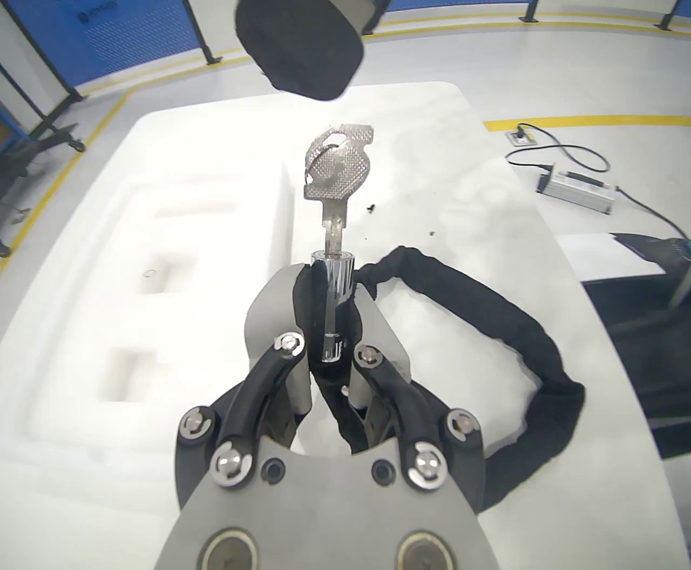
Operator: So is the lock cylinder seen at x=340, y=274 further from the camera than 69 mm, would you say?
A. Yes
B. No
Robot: A
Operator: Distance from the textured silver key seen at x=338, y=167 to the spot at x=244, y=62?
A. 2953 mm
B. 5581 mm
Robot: A
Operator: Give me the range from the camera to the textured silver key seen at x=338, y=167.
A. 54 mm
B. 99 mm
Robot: B
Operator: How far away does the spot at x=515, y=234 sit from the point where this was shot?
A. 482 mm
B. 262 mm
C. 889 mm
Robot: B
